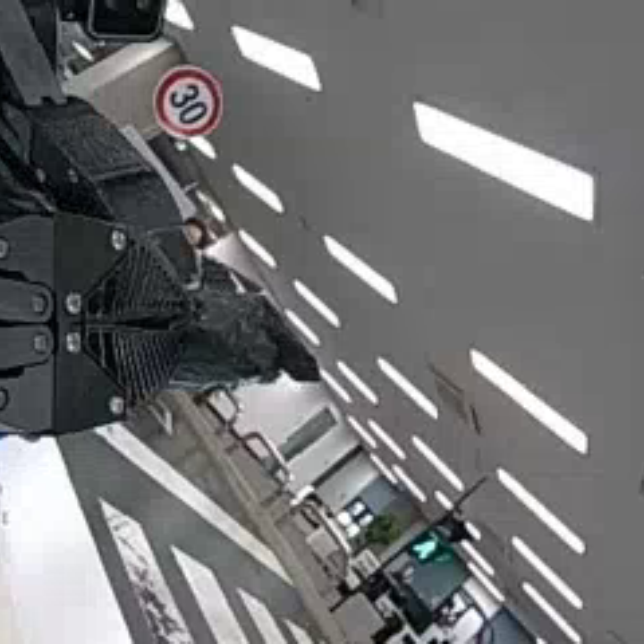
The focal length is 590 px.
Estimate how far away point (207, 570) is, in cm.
402.7
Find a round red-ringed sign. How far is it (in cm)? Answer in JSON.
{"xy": [189, 103], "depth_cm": 368.8}
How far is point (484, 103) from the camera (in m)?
2.928
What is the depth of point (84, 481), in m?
3.145
